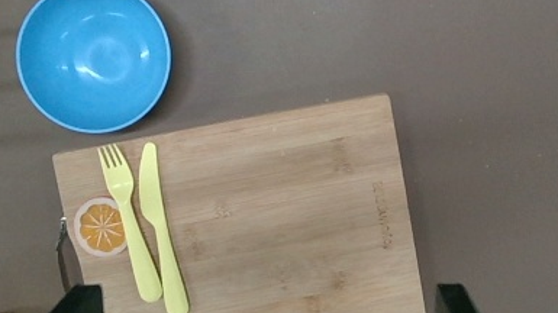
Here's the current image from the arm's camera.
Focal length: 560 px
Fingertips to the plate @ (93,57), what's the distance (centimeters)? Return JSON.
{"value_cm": 42.4}

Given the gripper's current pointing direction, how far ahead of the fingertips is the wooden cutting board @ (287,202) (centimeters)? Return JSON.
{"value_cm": 37.5}

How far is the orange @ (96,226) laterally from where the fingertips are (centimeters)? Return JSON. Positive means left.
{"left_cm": 19.1}

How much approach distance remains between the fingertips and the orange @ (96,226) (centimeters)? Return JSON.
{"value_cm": 36.3}

